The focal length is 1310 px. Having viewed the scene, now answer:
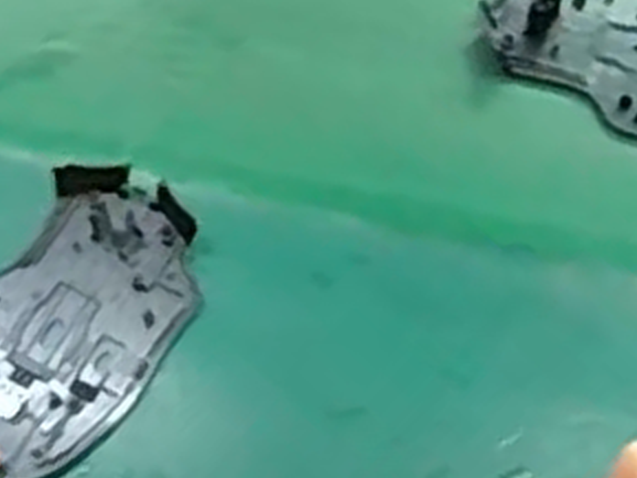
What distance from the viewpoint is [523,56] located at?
1.708 feet

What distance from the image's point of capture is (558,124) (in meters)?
0.51

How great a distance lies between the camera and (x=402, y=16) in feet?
1.74

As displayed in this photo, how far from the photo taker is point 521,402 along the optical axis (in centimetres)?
44.9

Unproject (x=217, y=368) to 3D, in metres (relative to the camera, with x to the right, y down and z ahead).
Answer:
(-0.035, 0.045, 0.452)

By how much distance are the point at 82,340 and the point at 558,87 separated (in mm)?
208

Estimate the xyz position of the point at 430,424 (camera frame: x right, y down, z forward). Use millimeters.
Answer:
(38, 62, 445)

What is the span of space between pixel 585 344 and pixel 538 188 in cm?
6.6

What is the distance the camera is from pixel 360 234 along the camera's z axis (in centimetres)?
48.2

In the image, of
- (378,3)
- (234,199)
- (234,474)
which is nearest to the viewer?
(234,474)

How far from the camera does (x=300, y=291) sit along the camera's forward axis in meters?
0.47

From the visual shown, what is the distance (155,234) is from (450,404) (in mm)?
120

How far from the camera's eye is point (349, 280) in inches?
18.54

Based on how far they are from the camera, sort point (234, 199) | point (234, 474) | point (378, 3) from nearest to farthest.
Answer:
point (234, 474) → point (234, 199) → point (378, 3)

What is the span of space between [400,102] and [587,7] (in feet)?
0.29

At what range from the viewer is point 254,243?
1.554 ft

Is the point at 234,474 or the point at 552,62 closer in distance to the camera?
the point at 234,474

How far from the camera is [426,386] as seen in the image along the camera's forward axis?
452mm

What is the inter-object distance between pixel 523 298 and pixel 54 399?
168 mm

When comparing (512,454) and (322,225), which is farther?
(322,225)

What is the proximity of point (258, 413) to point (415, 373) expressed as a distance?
56 mm

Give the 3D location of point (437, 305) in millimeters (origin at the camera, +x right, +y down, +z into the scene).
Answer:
(42, 23, 467)

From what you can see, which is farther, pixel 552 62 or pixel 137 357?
pixel 552 62
